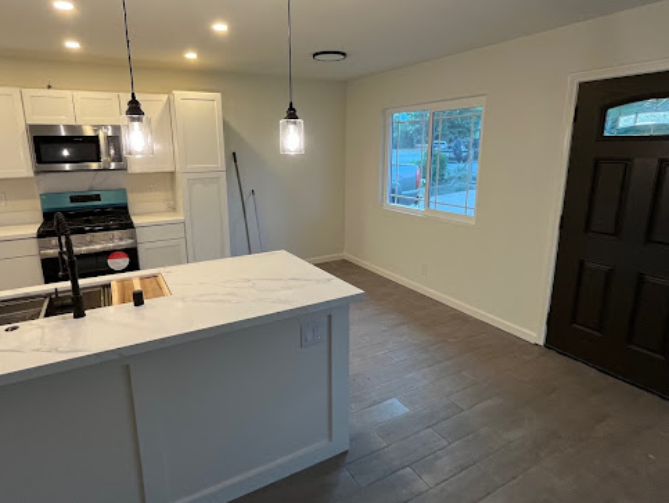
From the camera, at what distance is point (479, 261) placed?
3660 millimetres

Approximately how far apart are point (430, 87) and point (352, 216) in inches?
79.6

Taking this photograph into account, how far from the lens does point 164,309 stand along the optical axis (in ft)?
5.42

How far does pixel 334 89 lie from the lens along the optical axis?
4.92 meters

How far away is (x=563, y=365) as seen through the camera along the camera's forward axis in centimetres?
303

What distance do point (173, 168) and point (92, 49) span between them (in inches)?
48.0

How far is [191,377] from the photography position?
160 centimetres

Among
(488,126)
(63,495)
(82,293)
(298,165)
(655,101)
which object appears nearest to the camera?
(63,495)

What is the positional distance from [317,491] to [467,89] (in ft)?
10.9

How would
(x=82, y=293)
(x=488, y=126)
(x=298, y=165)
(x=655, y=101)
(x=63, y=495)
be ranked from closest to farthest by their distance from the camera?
(x=63, y=495)
(x=82, y=293)
(x=655, y=101)
(x=488, y=126)
(x=298, y=165)

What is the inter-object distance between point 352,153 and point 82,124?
313 cm

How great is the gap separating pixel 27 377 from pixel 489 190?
11.3 ft

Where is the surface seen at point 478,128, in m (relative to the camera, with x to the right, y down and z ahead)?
(1.31, -1.15, 3.55)

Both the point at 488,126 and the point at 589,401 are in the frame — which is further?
the point at 488,126

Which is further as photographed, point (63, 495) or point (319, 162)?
point (319, 162)

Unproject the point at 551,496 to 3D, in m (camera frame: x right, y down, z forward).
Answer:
(1.01, 1.14, 1.93)

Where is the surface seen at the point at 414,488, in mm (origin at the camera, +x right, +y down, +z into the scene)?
(377, 1133, 1942)

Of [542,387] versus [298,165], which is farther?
[298,165]

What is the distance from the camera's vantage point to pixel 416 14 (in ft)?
7.98

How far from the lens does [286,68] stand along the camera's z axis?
13.2ft

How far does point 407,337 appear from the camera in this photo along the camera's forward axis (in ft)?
11.1

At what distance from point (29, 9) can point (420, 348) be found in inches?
139

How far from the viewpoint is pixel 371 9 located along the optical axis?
231 cm
